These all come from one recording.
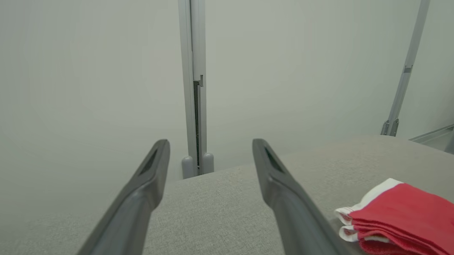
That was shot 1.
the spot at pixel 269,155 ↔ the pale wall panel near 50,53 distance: 0.579m
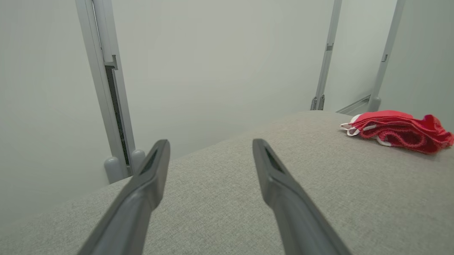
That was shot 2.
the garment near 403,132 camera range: 0.357m
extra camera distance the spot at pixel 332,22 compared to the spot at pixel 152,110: 0.432m
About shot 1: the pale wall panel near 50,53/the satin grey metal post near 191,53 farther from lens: the satin grey metal post
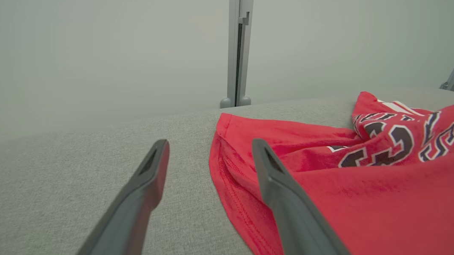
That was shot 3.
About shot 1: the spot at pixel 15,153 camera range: 0.475m
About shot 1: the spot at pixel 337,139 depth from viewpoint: 0.983m
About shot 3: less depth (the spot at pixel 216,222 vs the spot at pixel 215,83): the spot at pixel 216,222
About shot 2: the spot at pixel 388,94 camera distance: 1.101m
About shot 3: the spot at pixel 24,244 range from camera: 0.161m
